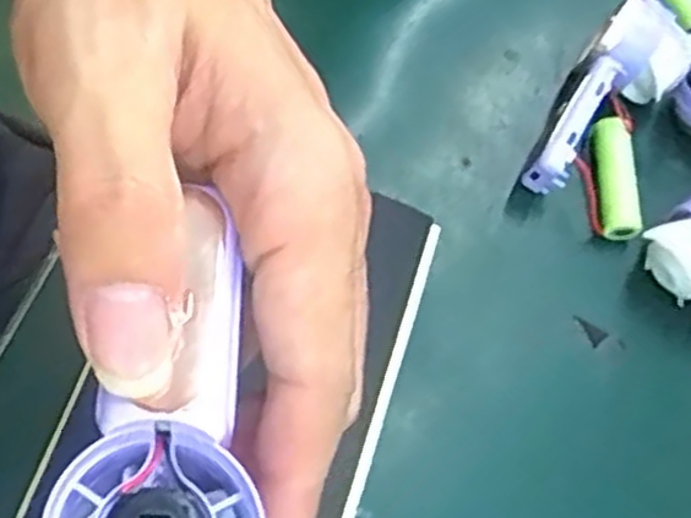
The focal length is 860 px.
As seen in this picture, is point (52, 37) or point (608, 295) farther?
point (608, 295)

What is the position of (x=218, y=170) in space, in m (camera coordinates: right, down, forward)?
(-0.027, -0.019, 0.180)

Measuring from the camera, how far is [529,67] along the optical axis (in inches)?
16.00

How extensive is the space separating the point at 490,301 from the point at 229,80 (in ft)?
0.697

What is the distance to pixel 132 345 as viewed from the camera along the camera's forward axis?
154 mm

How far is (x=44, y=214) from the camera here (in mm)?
482

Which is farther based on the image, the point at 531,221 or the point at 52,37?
the point at 531,221

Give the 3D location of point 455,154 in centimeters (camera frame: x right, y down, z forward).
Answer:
(4.5, -4.4, 37.6)

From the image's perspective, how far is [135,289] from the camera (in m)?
0.153

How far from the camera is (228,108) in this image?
173 mm

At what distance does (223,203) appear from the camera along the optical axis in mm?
183

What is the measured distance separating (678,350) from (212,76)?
0.813 feet

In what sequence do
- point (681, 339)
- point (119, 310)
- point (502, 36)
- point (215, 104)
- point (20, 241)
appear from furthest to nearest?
point (20, 241) → point (502, 36) → point (681, 339) → point (215, 104) → point (119, 310)

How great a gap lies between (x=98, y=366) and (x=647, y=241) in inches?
10.32

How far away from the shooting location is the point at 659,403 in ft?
1.135

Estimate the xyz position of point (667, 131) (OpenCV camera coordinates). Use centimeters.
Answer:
(13.8, -5.6, 40.1)

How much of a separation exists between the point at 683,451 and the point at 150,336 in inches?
9.94

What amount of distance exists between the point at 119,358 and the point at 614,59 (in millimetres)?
292

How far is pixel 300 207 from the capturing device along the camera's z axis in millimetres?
173

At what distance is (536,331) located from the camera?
355 mm

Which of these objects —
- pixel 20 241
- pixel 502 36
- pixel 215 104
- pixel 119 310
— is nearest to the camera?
pixel 119 310

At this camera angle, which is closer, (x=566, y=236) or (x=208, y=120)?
(x=208, y=120)

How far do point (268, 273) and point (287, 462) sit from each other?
0.039 meters
